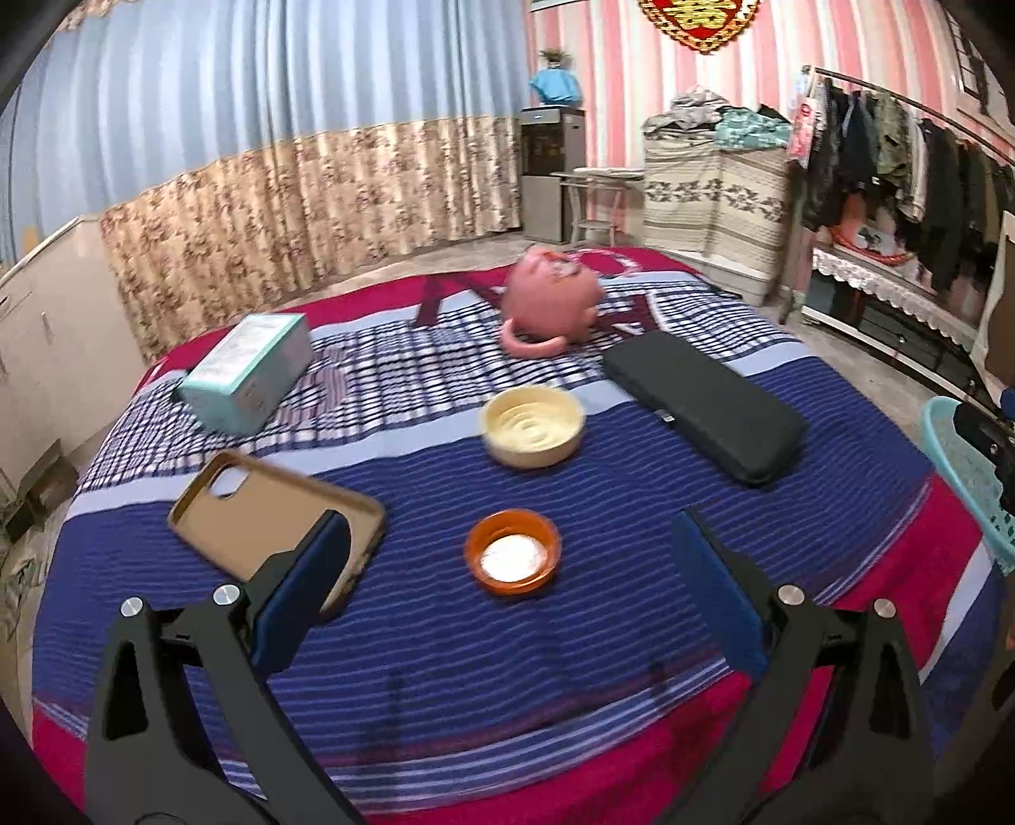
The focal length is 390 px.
Operator: Suppose a lens blur is added that grows stronger with distance from the camera. Which of the pink piggy bank or the orange plastic lid would be more blurred? Format: JSON
Robot: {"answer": "the pink piggy bank"}
Operator: A gripper starting at the camera moves straight at a fixed speed. Which of the pink piggy bank or the orange plastic lid takes more time to reach? Format: JSON
Robot: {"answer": "the pink piggy bank"}
Operator: If the pink piggy bank and the black pouch were swept leftward together in the camera's view, which of the pink piggy bank or the black pouch would be at the back, liable to be bumped from behind? Format: JSON
Robot: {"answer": "the black pouch"}
Operator: In standard pixel coordinates, does the black pouch have a larger x-coordinate than the pink piggy bank? Format: JSON
Robot: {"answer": "yes"}
Operator: If the photo were rotated 90 degrees clockwise, which would be further right: the black pouch or the orange plastic lid? Format: JSON
Robot: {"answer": "the black pouch"}
Operator: Would the gripper need to open less wide for the orange plastic lid than for the pink piggy bank? Format: JSON
Robot: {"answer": "yes"}
